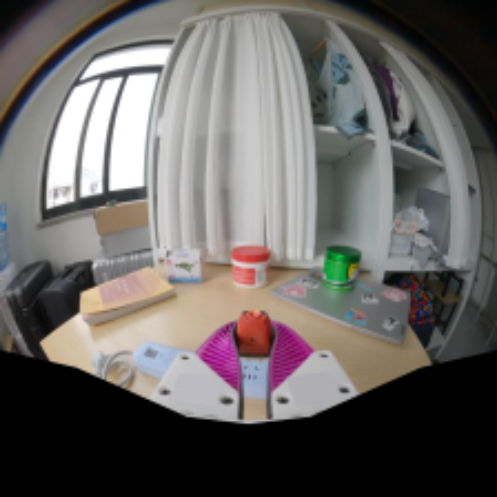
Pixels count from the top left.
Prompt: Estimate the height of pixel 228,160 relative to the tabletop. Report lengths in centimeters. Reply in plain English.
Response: It's 33.4 centimetres up.

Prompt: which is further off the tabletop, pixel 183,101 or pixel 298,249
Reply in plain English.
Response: It's pixel 183,101.

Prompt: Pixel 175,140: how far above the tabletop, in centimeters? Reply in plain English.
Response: It's 40.8 centimetres up.

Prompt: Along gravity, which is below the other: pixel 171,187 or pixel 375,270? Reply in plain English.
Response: It's pixel 375,270.

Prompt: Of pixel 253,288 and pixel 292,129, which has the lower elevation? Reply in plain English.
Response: Pixel 253,288 is lower.

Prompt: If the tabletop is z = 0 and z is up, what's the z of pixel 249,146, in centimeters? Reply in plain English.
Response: Its height is 36.9 centimetres.

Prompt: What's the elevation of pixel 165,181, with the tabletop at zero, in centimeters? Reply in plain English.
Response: Its height is 28.1 centimetres.

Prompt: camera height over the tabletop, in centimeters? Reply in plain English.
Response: The camera is at 22.7 centimetres.

